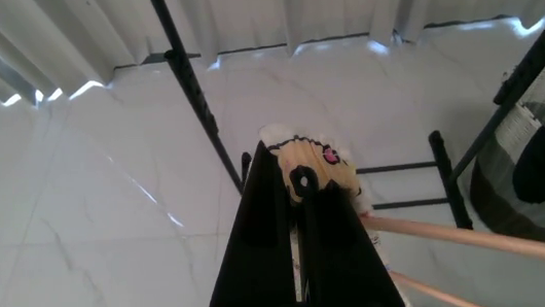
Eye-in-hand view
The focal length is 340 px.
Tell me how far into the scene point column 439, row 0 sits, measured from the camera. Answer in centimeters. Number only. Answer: 143
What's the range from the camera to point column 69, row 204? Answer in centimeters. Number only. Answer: 132
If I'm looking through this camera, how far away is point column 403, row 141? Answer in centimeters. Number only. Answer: 130
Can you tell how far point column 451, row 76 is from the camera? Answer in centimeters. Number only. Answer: 143
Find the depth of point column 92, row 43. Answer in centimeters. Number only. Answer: 149
